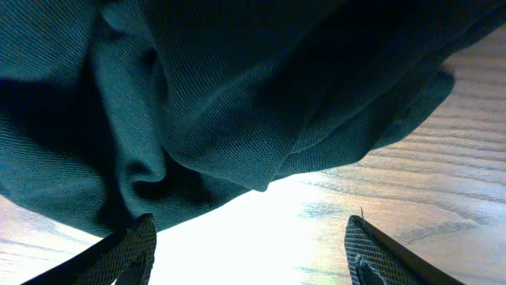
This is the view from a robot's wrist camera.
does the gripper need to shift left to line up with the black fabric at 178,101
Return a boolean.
True
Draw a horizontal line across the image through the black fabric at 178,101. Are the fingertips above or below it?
Below
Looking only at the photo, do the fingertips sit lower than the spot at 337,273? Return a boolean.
False
